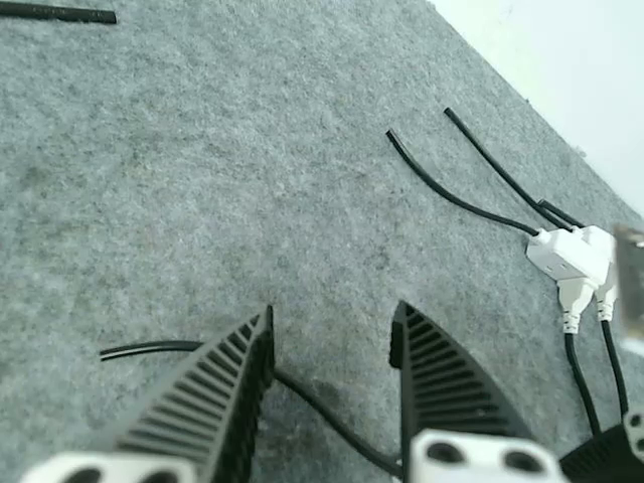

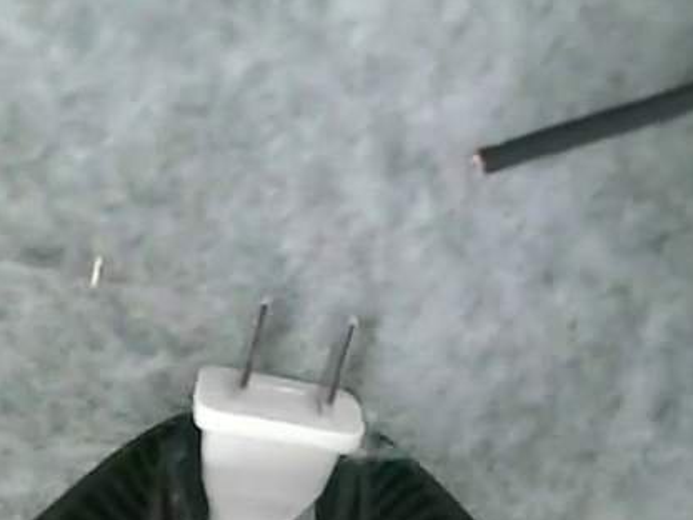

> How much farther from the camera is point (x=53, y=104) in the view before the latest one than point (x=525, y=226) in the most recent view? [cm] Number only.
6.6
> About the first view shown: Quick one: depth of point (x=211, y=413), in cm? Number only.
8.7
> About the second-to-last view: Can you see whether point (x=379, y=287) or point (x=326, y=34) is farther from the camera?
point (x=326, y=34)
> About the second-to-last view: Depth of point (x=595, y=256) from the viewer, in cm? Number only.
31.7
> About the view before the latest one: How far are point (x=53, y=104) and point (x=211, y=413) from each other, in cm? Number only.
15.1
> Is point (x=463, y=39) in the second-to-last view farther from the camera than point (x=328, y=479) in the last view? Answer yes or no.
Yes
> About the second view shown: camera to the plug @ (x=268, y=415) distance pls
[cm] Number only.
10.6
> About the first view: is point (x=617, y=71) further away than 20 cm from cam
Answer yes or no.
Yes
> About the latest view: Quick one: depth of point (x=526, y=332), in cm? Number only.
11.8
